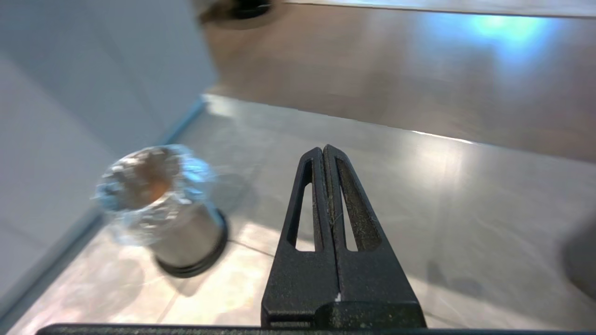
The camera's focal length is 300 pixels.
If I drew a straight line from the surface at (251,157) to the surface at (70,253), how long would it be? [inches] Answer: About 24.2 in
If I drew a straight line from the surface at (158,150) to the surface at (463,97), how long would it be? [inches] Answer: About 40.7 in
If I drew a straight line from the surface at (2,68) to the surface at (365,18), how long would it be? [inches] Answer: About 58.9 in
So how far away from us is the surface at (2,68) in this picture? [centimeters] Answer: About 62.9 cm
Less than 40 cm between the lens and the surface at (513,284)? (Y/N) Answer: N
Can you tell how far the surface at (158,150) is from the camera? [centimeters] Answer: About 70.8 cm
